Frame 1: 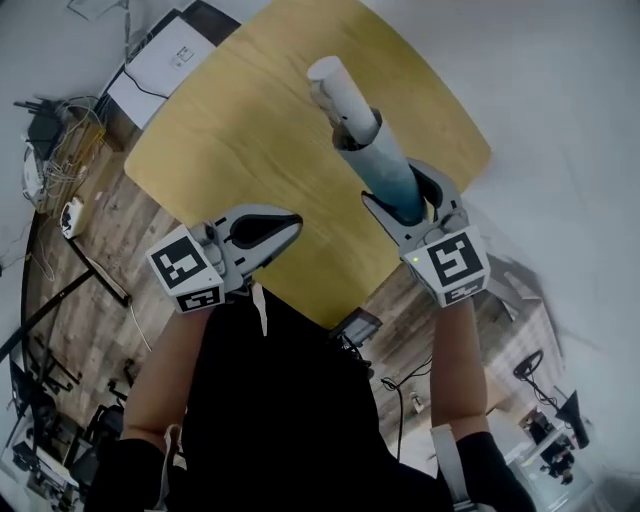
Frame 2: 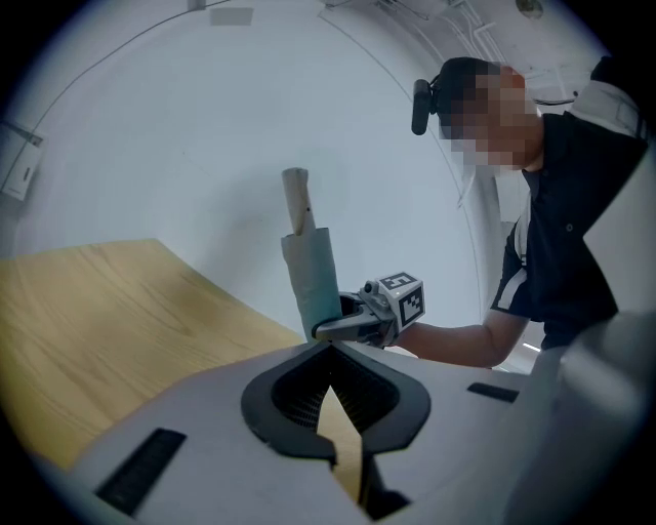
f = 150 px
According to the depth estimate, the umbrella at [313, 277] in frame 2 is 0.190 meters from the camera.
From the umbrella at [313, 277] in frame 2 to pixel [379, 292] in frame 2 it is 0.136 meters.
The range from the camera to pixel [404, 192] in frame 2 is 0.677 meters.
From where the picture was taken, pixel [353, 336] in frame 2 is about 0.206 meters away.
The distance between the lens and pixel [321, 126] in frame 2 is 0.461 meters.
